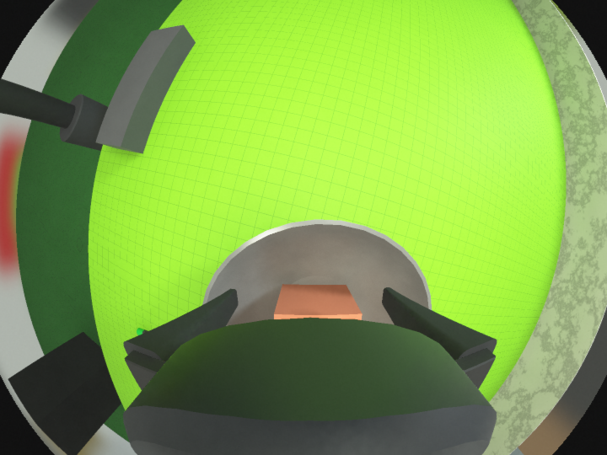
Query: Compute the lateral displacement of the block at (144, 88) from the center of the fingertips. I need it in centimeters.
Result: Left by 17.6 cm.
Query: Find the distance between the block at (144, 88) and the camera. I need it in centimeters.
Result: 14.4 cm.
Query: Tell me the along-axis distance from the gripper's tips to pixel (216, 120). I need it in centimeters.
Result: 8.8 cm.
